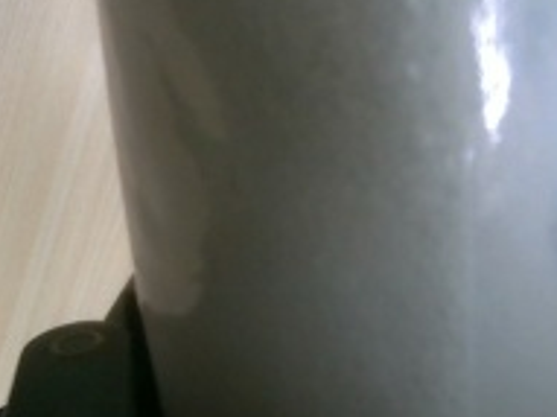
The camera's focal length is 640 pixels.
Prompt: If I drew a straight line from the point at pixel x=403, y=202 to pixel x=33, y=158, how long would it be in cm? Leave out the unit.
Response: 21.4

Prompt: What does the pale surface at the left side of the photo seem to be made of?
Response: It seems to be wood or a wood-look laminate.

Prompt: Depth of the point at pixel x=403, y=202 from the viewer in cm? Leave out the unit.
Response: 5.5

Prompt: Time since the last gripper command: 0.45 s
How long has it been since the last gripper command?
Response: 0.45 s

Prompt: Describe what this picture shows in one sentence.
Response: A close-up of a smooth, shiny grey object with a curved surface fills most of the view, with a pale wood-grain surface and a dark gripper part at the left.

